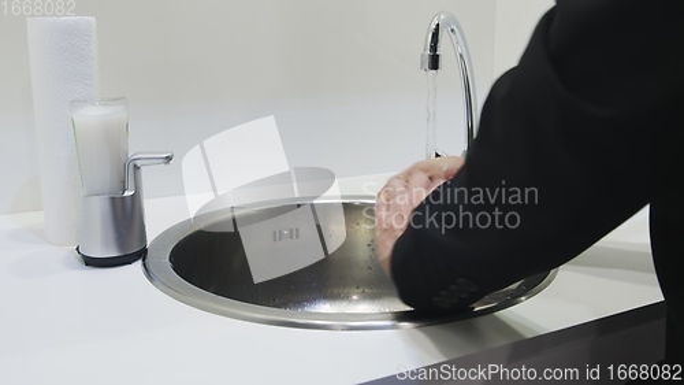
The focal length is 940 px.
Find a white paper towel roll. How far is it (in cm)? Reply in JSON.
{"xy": [52, 113], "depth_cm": 100.2}
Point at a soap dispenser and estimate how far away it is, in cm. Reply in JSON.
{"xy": [110, 184], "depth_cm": 96.5}
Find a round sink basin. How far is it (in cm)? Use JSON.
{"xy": [294, 270], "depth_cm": 120.1}
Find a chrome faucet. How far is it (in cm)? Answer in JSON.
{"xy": [463, 65], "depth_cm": 112.5}
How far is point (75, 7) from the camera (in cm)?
110.7
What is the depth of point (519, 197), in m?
0.711
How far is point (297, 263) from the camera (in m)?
1.212
